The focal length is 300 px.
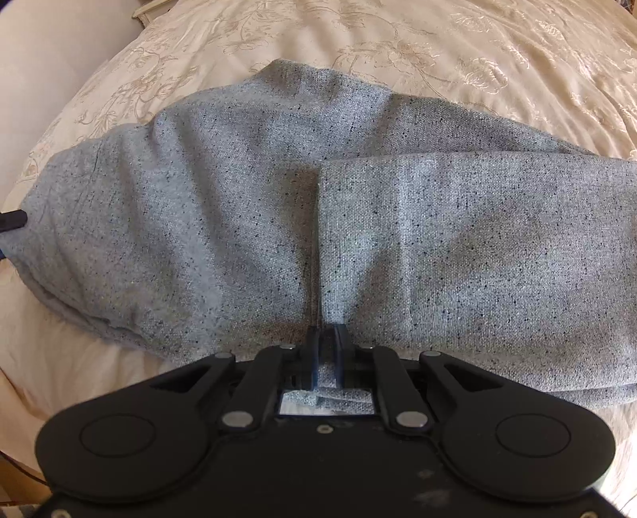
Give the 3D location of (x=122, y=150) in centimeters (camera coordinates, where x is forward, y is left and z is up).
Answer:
(18.4, 16.5, 9.3)

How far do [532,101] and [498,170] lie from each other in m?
0.152

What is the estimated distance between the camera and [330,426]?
5.4 cm

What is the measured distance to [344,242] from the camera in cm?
15.2

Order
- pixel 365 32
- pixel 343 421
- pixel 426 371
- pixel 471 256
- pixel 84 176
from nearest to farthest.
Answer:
pixel 343 421, pixel 426 371, pixel 471 256, pixel 84 176, pixel 365 32

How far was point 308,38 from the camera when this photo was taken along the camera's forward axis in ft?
0.900

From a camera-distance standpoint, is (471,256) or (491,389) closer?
(491,389)

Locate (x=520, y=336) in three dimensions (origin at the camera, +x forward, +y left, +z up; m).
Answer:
(0.128, -0.101, -0.037)

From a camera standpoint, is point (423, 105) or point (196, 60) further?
point (196, 60)

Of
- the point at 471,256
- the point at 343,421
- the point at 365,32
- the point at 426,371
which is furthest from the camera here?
the point at 365,32

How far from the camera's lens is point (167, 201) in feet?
0.563

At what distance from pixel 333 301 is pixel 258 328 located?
0.155 feet

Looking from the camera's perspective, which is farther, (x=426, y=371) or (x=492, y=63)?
(x=492, y=63)

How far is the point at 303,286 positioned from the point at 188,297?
0.070 metres

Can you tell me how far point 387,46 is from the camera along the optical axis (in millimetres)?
249

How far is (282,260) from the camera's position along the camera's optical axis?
163 millimetres

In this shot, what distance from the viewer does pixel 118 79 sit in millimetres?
331

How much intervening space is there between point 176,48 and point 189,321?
448 millimetres

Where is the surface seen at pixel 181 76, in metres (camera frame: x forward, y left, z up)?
(0.289, 0.187, 0.243)

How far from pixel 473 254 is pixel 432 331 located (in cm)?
4.5

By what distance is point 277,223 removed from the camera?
6.61 inches

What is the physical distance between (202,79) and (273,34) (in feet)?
0.365

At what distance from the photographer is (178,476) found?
0.036 m
